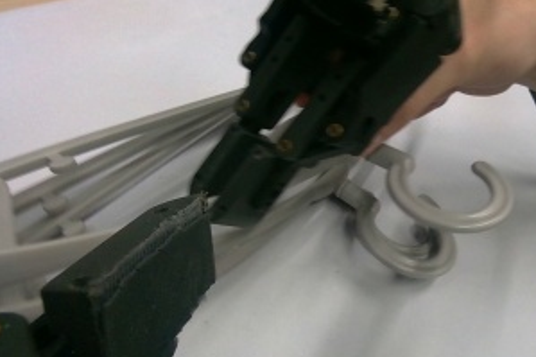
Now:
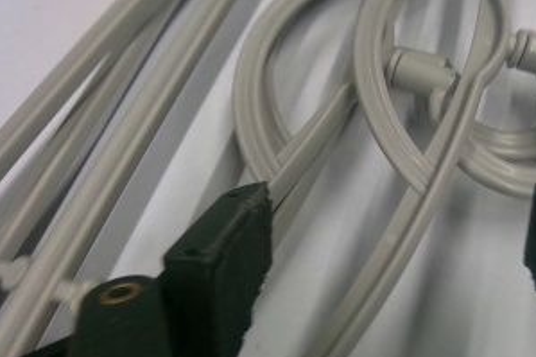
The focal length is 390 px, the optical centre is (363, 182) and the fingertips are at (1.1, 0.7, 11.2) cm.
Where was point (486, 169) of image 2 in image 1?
[388, 256]
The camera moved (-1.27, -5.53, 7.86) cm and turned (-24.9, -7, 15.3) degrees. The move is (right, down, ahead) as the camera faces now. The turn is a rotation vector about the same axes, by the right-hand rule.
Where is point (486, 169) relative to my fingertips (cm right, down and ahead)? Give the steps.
Same point in image 1: (388, 256)
Lens distortion: small
Without the rotation = (388, 256) rotated by (24.9, 7, -15.3) degrees = (434, 69)
Shift in y = 69 - 169 = -100 px
Pixels from centre = 69 - 182 = -113 px
Depth = (focal length · move down - pixels from centre · move ahead) / shift = (390 · (-5.53) - (-113) · 7.86) / (-100) = (-2156.7 - (-888.18)) / (-100) = -1268.52 / (-100) = 12.7 cm
Right of the camera = (x - centre x) · depth / focal length = (486 - 363) · 12.7 / 390 = 4.0 cm
Down from the camera = (y - centre y) · depth / focal length = (169 - 182) · 12.7 / 390 = -0.4 cm
Offset = (right, down, depth) - fingertips = (4.0, -0.4, 12.7) - (1.1, 0.7, 11.2) = (2.9, -1.1, 1.5) cm
Between the fingers? no
